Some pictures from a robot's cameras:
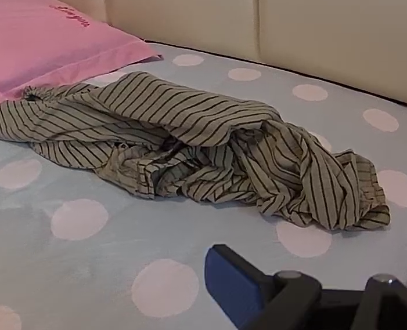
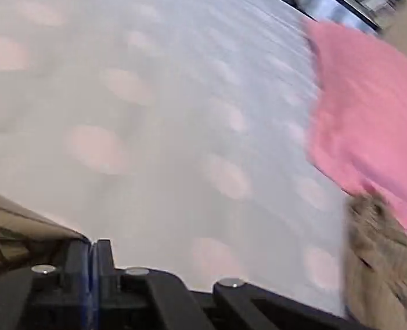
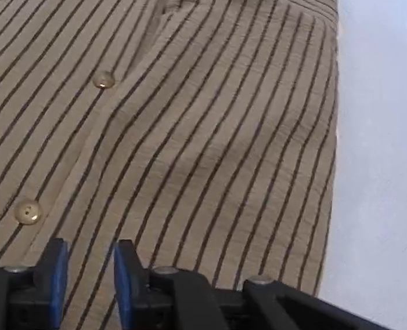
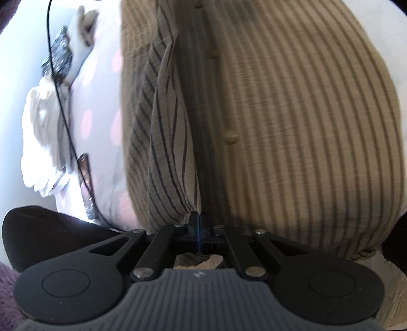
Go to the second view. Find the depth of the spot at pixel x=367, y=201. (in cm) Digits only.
70.5
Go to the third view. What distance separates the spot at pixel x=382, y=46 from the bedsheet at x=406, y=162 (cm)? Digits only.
14.5
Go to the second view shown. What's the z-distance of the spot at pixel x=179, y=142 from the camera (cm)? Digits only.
56.9
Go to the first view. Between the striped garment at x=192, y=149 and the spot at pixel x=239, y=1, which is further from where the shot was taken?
spot at pixel x=239, y=1
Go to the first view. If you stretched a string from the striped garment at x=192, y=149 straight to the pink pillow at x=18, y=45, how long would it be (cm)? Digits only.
55.3
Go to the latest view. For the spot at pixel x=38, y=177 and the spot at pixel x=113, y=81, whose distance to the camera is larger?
spot at pixel x=38, y=177
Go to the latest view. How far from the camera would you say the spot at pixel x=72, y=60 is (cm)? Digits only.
41.1
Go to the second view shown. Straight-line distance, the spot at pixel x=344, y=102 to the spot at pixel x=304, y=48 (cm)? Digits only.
38.7
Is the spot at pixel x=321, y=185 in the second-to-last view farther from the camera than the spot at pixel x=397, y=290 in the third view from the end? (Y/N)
N
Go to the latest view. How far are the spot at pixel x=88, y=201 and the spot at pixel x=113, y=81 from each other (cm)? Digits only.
27.9
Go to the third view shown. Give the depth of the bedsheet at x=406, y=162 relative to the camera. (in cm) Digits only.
34.2
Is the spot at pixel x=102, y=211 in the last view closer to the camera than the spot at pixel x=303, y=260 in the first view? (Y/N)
Y
